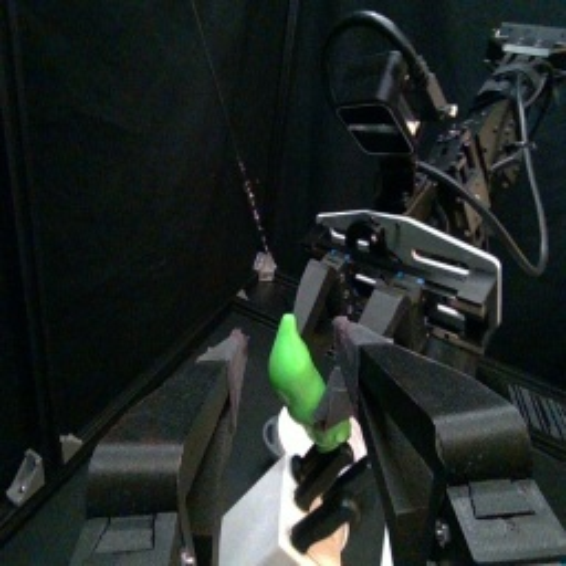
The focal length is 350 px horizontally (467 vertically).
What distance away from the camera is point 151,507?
0.07 metres

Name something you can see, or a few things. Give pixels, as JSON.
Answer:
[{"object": "peas", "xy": [295, 374]}]

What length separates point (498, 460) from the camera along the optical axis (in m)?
0.07

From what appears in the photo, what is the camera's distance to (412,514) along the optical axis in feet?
0.33

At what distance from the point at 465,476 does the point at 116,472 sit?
0.07 metres

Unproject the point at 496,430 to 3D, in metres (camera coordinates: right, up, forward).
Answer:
(0.045, -0.023, 0.072)

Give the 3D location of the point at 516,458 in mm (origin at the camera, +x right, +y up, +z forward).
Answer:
(48, -27, 71)

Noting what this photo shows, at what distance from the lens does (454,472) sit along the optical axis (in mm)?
71

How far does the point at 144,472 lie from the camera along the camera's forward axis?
0.07 meters

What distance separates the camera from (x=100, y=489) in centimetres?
6.9

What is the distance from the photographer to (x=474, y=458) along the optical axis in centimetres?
7.1

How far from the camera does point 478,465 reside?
0.07m
